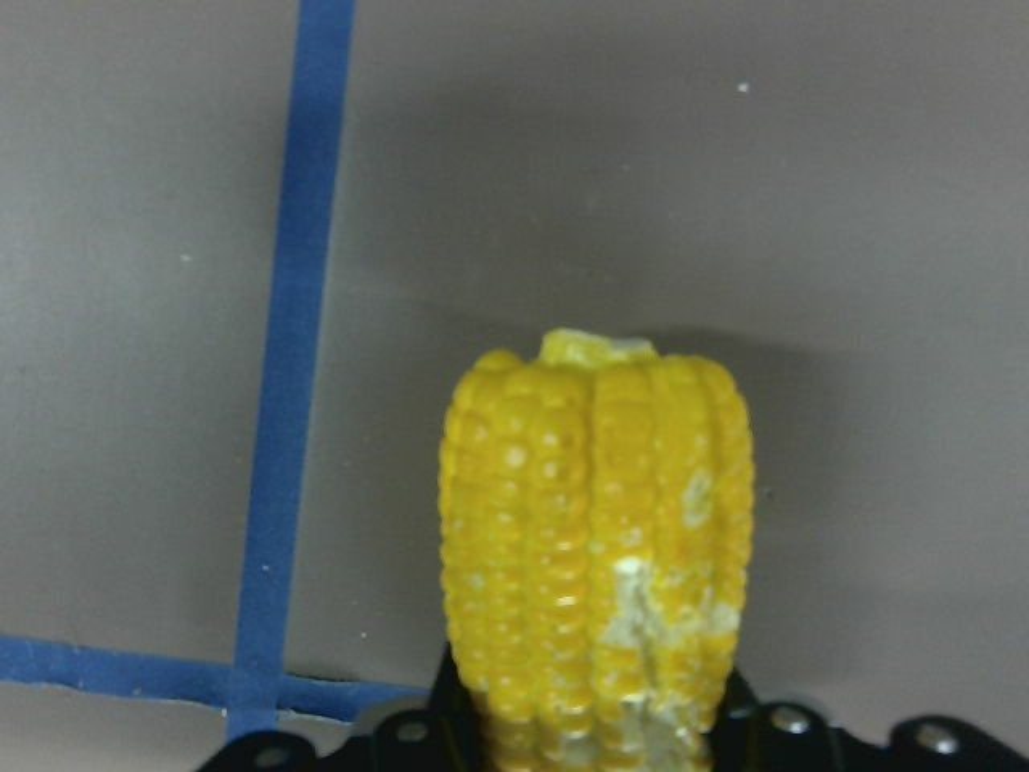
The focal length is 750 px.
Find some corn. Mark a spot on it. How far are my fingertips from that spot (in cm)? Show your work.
Where the fingertips would meet: pixel (576, 656), depth ≈ 16.0 cm
Corn: pixel (598, 470), depth ≈ 10.8 cm
Forward = object depth − fingertip depth = 10.8 − 16.0 = -5.2 cm
Right of the fingertips ≈ -0.1 cm
Down from the fingertips ≈ -4.6 cm
Total distance = √(forward² + right² + down²) = √((-5.2)² + (-0.1)² + (-4.6)²) = 6.9 cm
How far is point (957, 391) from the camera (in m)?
0.151
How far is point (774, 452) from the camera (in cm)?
15.2
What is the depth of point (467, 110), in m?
0.142
